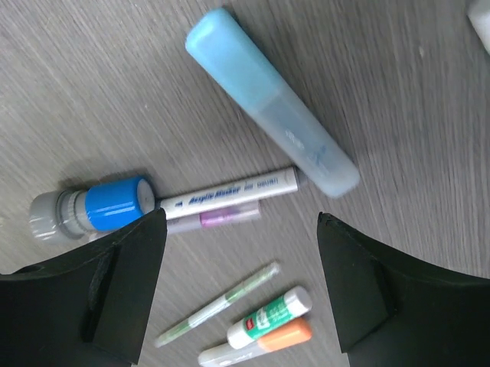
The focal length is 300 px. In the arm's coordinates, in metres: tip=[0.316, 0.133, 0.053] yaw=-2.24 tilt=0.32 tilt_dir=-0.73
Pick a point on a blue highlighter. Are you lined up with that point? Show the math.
Blue highlighter: at (220, 46)
Going straight down, the gripper lands at: (240, 183)
Offset right in the picture: about -0.008 m
Offset up in the picture: about 0.076 m
Picture right, in the arm's axes = (cos(yaw), sin(yaw)) = (cos(-2.24), sin(-2.24)) = (-0.620, -0.784)
Picture up, in the arm's axes = (-sin(yaw), cos(yaw)) = (0.784, -0.620)
Move = offset right * picture right + offset up * picture up = -0.008 * (-0.620, -0.784) + 0.076 * (0.784, -0.620) = (0.065, -0.041) m
New position = tip + move = (0.316, 0.133) + (0.065, -0.041) = (0.381, 0.092) m
Length of the move = sqrt(0.065^2 + (-0.041)^2) = 0.077 m
Lined up (within 0.02 m)? 0.077 >= 0.02, so no
